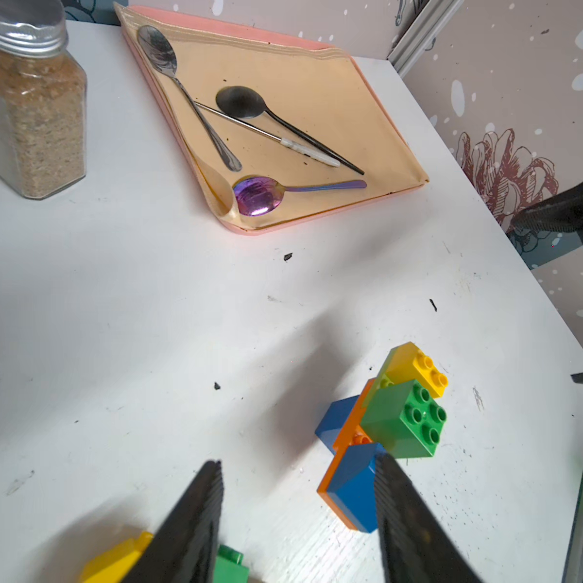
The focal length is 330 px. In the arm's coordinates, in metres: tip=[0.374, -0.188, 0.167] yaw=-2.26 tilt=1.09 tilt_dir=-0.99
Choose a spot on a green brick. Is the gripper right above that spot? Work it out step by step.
Green brick: pixel (402, 421)
Where the gripper would land: (178, 484)
Offset right in the picture ≈ 0.101 m
Offset up in the picture ≈ 0.029 m
Picture right, in the arm's axes = (cos(yaw), sin(yaw)) = (cos(-2.26), sin(-2.26)) = (-0.636, -0.772)
Picture up, in the arm's axes = (-sin(yaw), cos(yaw)) = (0.772, -0.636)
Move = offset right × picture right + offset up × picture up = 0.101 × (-0.636, -0.772) + 0.029 × (0.772, -0.636) = (-0.042, -0.096) m
Goal = tip + move = (0.374, -0.188) + (-0.042, -0.096) = (0.332, -0.284) m
Length of the move = √((-0.042)² + (-0.096)²) = 0.105 m
Lined up (within 0.02 m)? 0.105 ≥ 0.02, so no
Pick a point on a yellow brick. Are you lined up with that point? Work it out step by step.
Yellow brick: pixel (409, 365)
Where the gripper would land: (178, 484)
Offset right in the picture ≈ 0.124 m
Offset up in the picture ≈ 0.066 m
Picture right, in the arm's axes = (cos(yaw), sin(yaw)) = (cos(-2.26), sin(-2.26)) = (-0.636, -0.772)
Picture up, in the arm's axes = (-sin(yaw), cos(yaw)) = (0.772, -0.636)
Move = offset right × picture right + offset up × picture up = 0.124 × (-0.636, -0.772) + 0.066 × (0.772, -0.636) = (-0.028, -0.138) m
Goal = tip + move = (0.374, -0.188) + (-0.028, -0.138) = (0.346, -0.326) m
Length of the move = √((-0.028)² + (-0.138)²) = 0.141 m
Lined up (within 0.02 m)? 0.141 ≥ 0.02, so no
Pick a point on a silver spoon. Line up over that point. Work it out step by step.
Silver spoon: pixel (156, 47)
Where the gripper would land: (178, 484)
Offset right in the picture ≈ -0.091 m
Offset up in the picture ≈ 0.356 m
Picture right, in the arm's axes = (cos(yaw), sin(yaw)) = (cos(-2.26), sin(-2.26)) = (-0.636, -0.772)
Picture up, in the arm's axes = (-sin(yaw), cos(yaw)) = (0.772, -0.636)
Move = offset right × picture right + offset up × picture up = -0.091 × (-0.636, -0.772) + 0.356 × (0.772, -0.636) = (0.333, -0.156) m
Goal = tip + move = (0.374, -0.188) + (0.333, -0.156) = (0.707, -0.344) m
Length of the move = √(0.333² + (-0.156)²) = 0.368 m
Lined up to begin with (within 0.02 m)? 0.368 ≥ 0.02, so no
